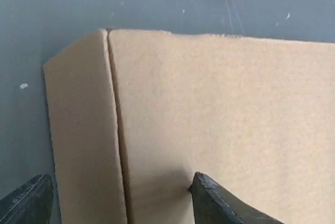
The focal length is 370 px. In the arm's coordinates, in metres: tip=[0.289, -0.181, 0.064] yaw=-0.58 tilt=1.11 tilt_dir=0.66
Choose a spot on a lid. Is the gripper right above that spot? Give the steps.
Lid: at (263, 146)
Where the gripper would land: (120, 183)
Error right in the image: about 0.075 m
Error up in the image: about 0.018 m
Image right, in the arm's axes = (cos(yaw), sin(yaw)) = (cos(-0.58), sin(-0.58)) = (0.836, -0.548)
Image up, in the arm's axes = (-sin(yaw), cos(yaw)) = (0.548, 0.836)
Move = error right * image right + error up * image up = 0.075 * (0.836, -0.548) + 0.018 * (0.548, 0.836) = (0.073, -0.026) m
Goal = tip + move = (0.289, -0.181) + (0.073, -0.026) = (0.362, -0.207) m
Distance to move = sqrt(0.073^2 + (-0.026)^2) = 0.077 m
Lined up (within 0.02 m)? 0.077 >= 0.02, so no
